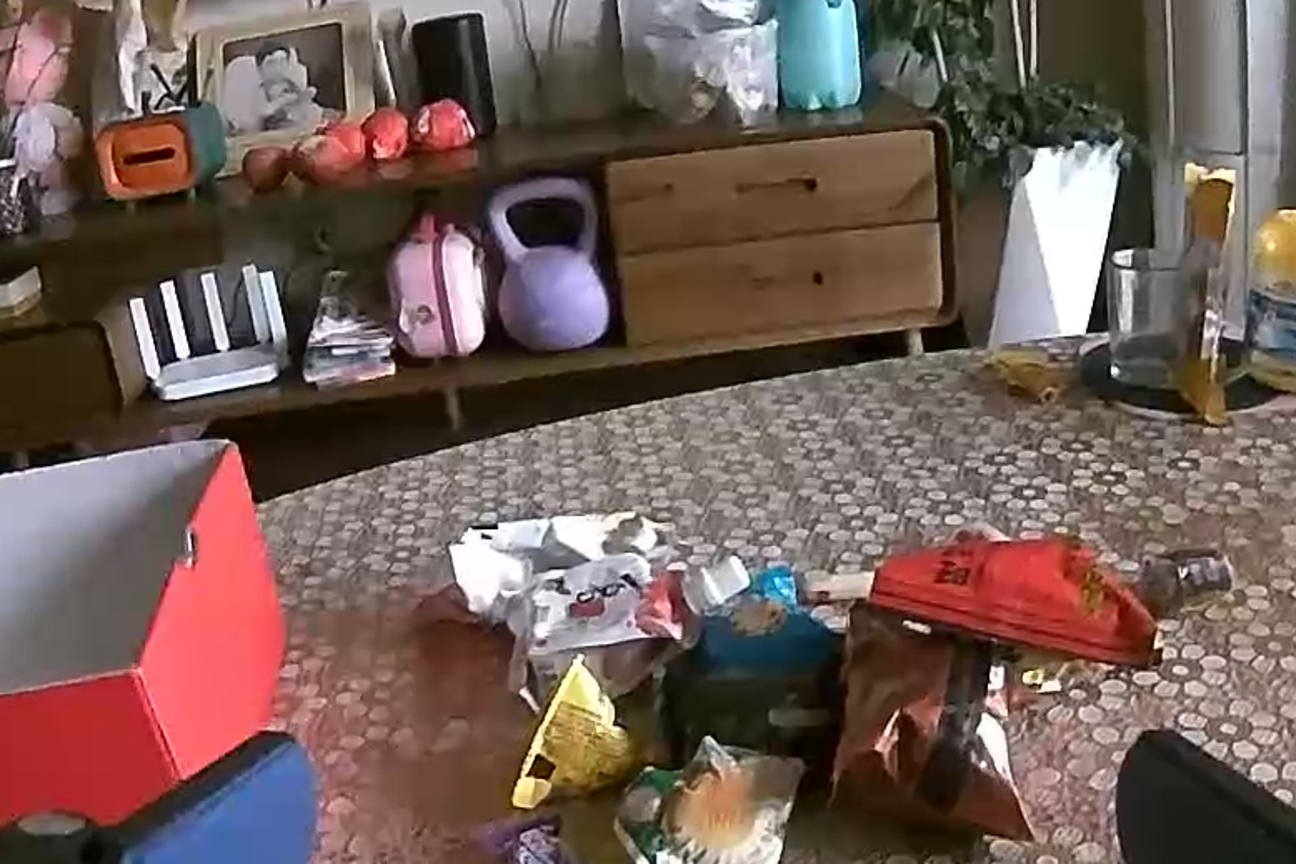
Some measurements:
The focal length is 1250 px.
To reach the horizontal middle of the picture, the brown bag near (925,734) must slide left.
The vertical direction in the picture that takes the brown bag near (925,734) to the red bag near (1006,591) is up.
